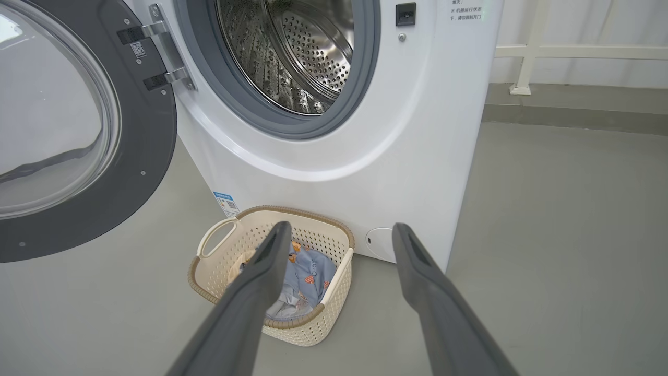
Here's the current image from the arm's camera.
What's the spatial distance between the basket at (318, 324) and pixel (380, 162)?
25cm.
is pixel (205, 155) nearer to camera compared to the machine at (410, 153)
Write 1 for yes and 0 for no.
0
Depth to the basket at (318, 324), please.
37cm.
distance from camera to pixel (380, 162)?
38cm.
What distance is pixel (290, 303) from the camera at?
44cm.
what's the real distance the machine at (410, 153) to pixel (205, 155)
44cm.
